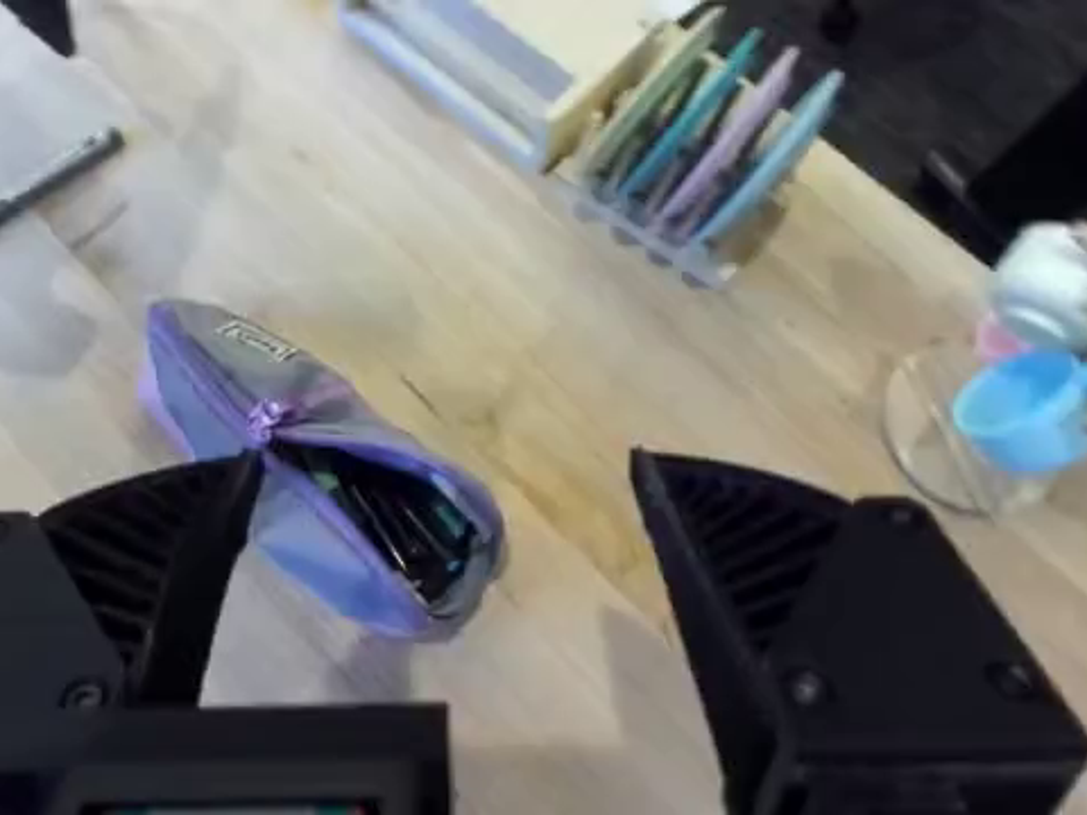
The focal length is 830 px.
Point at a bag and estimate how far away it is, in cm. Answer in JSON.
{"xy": [370, 564], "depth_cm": 35.8}
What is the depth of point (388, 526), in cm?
40.5
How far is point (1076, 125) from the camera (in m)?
1.214
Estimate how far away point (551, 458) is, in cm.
46.8
